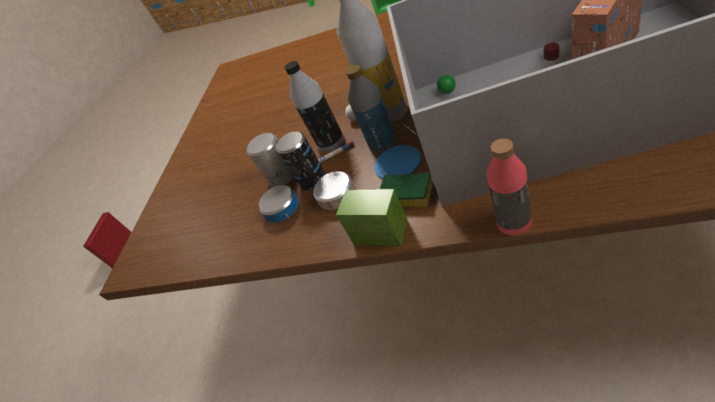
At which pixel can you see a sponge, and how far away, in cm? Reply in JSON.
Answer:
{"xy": [409, 188], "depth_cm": 84.5}

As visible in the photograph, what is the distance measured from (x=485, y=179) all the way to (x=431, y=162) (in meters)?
0.110

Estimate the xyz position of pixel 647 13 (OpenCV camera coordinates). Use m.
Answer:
(0.637, -0.412, 0.980)

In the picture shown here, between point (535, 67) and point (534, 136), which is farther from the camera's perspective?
point (535, 67)

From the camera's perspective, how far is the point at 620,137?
2.385 feet

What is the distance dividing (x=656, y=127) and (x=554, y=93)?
20.2 cm

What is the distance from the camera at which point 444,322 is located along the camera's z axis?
1368 millimetres

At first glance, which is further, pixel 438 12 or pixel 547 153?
pixel 438 12

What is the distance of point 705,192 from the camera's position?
666mm

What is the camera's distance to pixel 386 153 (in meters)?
0.974

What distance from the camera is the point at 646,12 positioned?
983 mm

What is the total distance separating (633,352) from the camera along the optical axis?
113.8cm

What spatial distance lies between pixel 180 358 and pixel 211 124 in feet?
2.913

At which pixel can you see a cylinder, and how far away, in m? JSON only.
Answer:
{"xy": [551, 51], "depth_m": 0.971}

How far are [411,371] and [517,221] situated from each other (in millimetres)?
767

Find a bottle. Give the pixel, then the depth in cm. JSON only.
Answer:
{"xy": [508, 189], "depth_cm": 65.3}

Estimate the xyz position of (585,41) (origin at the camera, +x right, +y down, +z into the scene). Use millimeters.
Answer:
(415, -292, 813)

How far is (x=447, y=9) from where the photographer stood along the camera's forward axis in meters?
0.959

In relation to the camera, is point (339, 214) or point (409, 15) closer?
point (339, 214)

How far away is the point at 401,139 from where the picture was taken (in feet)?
3.266
